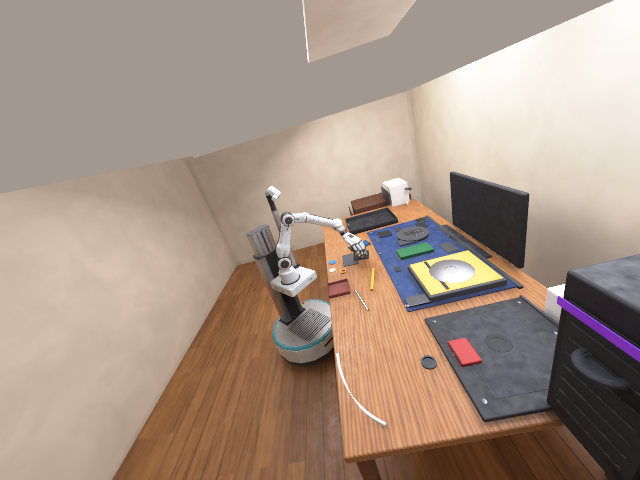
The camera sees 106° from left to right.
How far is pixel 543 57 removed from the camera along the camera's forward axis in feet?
4.830

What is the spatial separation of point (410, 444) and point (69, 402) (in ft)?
7.122

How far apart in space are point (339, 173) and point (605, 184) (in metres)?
2.954

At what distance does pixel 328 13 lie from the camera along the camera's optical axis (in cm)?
119.2

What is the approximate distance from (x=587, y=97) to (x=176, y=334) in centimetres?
378.4

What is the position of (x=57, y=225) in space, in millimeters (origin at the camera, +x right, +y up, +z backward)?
(-1980, 109, -1829)

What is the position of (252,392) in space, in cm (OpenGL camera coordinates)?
(-57.4, -129.7, -206.2)

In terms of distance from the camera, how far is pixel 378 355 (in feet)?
4.020

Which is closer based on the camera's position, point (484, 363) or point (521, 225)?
point (484, 363)

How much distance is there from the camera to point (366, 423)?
3.180 ft

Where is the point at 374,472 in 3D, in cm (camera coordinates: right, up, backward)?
(22.1, -94.2, -98.2)

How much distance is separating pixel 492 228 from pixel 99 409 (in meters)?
3.077

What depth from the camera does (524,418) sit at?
84.8 centimetres

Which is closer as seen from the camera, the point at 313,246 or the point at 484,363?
the point at 484,363

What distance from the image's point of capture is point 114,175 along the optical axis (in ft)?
7.994

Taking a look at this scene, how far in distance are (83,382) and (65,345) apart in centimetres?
29.9

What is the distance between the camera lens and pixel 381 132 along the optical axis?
12.000 ft

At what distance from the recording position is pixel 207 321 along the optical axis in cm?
318.3

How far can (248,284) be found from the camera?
3767 mm

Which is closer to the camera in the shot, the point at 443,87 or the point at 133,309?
the point at 133,309

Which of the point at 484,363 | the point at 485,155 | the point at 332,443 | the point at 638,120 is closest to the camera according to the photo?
the point at 484,363

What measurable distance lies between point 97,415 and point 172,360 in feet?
2.563

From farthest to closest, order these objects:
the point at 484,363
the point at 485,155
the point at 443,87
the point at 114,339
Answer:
1. the point at 443,87
2. the point at 485,155
3. the point at 114,339
4. the point at 484,363
